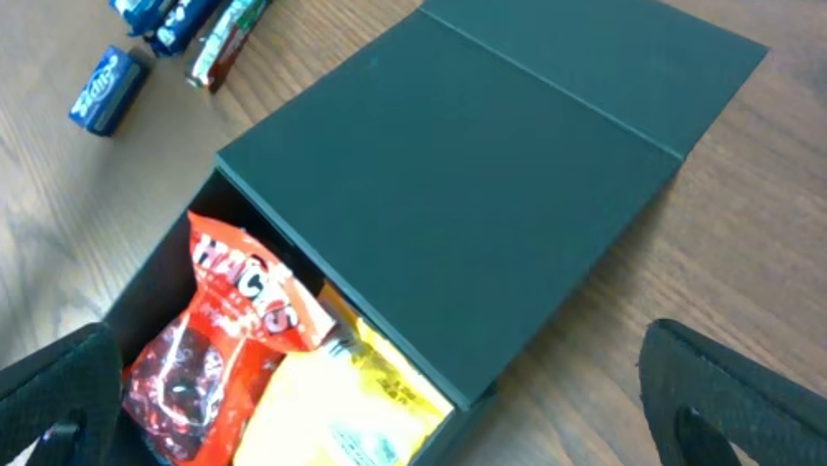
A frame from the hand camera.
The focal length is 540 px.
Work out how far the gripper fingertips are from the dark lid seen at (456, 177). Reply in plain English. Answer: The separation between the fingertips and the dark lid seen at (456, 177) measures 8.6 in.
you're the gripper. is the packet seen at (251, 319) less than 14 in from your fingertips? Answer yes or no. Answer: yes
